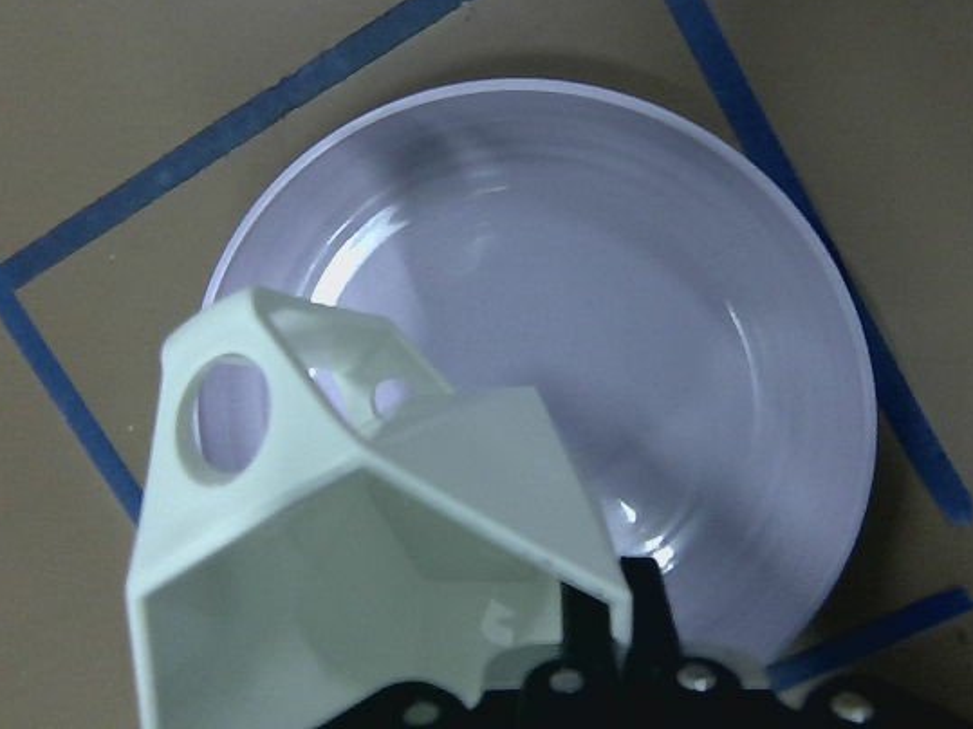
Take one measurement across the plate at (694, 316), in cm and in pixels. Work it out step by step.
Physical size: about 18.2 cm
Edges: (335, 131), (865, 505)
Size in the image = sqrt((865 - 335)^2 + (505 - 131)^2) = 649 px
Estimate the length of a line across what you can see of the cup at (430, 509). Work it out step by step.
Physical size: about 8.6 cm
Edges: (143, 509), (594, 509)
Size in the image = 594 - 143 = 451 px
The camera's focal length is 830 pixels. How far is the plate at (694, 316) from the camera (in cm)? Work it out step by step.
Distance = focal length * physical size / size in the image = 830 * 18.2 / 649 = 23.3 cm
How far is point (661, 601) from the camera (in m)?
0.138
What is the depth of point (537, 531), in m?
0.151
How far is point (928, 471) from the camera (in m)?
0.255
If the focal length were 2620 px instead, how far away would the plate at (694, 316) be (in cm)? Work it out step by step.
Distance = focal length * physical size / size in the image = 2620 * 18.2 / 649 = 73.5 cm
